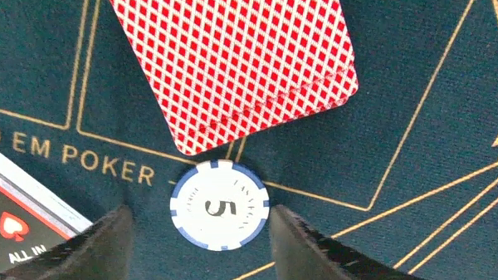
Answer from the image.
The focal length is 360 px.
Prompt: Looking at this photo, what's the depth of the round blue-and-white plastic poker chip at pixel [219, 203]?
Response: 14.5 cm

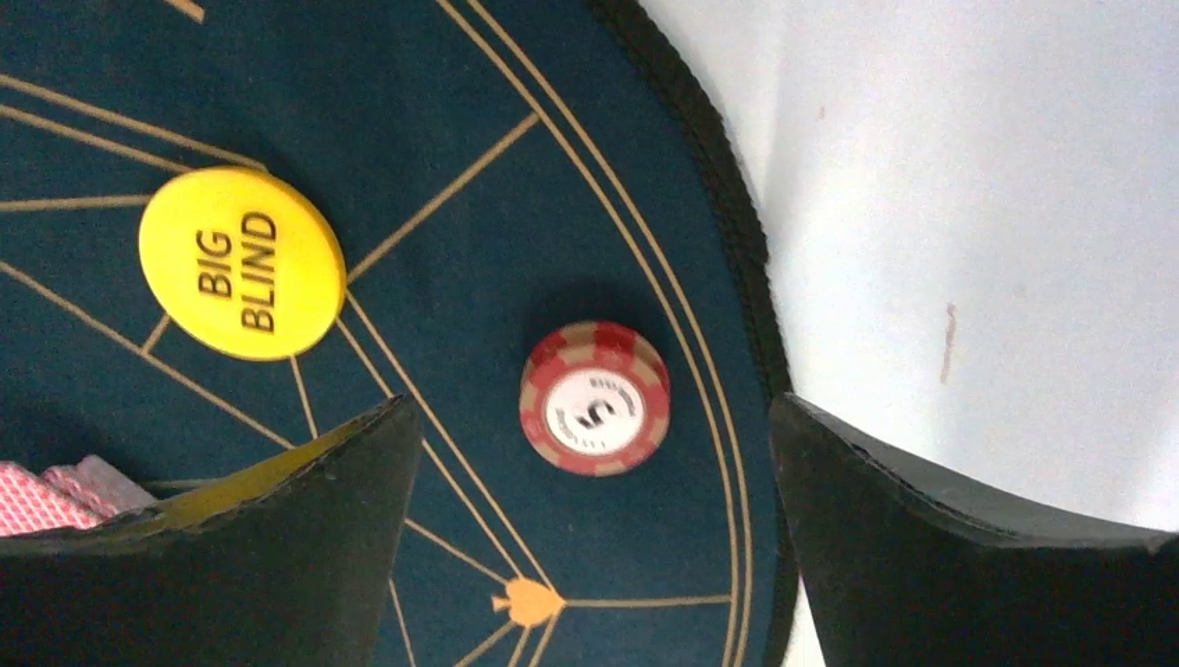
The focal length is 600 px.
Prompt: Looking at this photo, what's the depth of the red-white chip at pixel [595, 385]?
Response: 15.7 cm

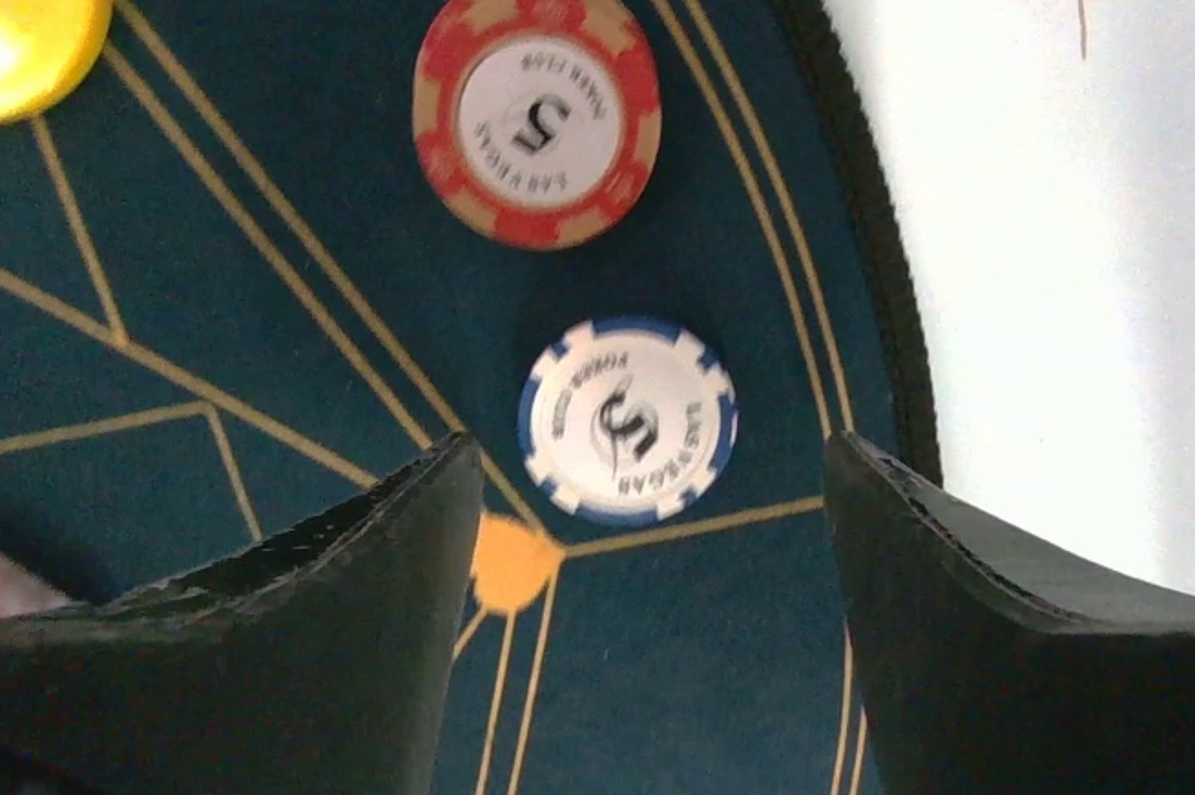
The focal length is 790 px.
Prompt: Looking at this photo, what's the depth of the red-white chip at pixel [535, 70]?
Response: 12.5 cm

